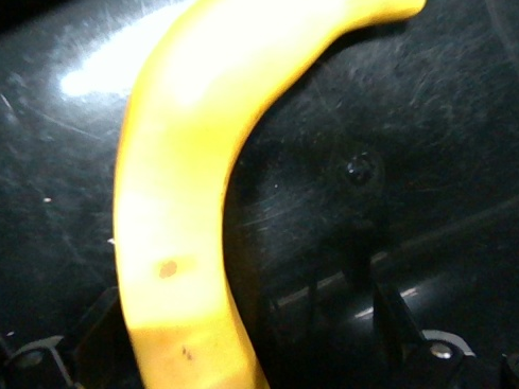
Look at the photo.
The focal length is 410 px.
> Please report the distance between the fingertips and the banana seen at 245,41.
10.3 centimeters
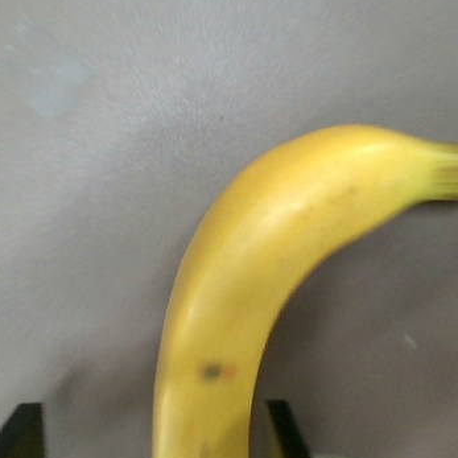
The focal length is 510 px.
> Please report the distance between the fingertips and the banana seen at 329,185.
9.3 centimeters
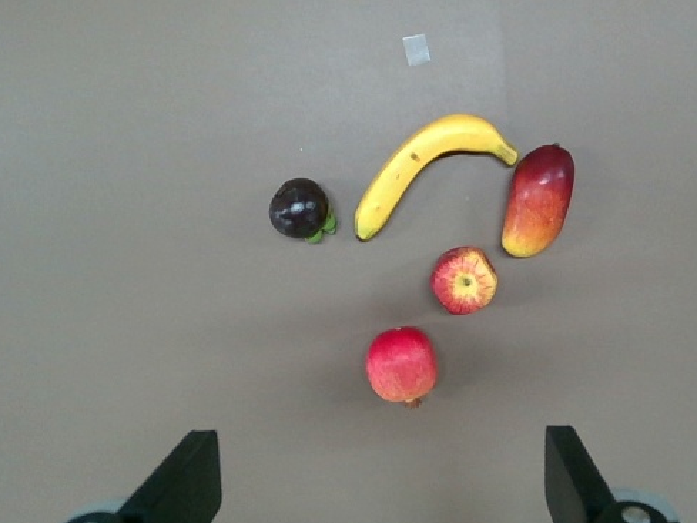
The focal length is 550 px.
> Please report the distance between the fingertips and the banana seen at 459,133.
43.7 centimeters
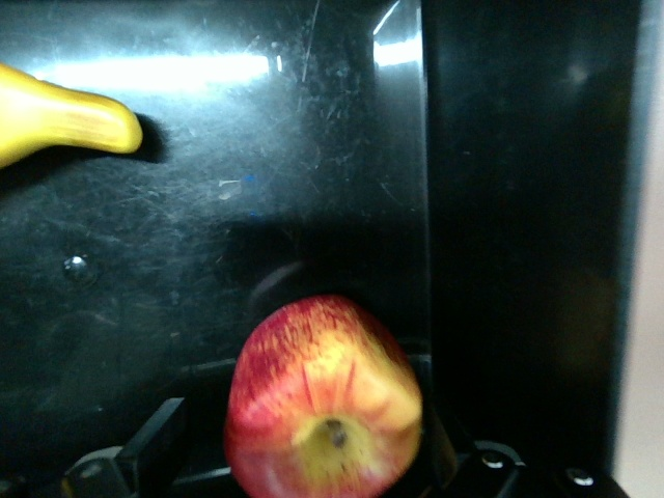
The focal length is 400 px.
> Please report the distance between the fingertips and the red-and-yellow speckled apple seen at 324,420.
3.9 centimeters
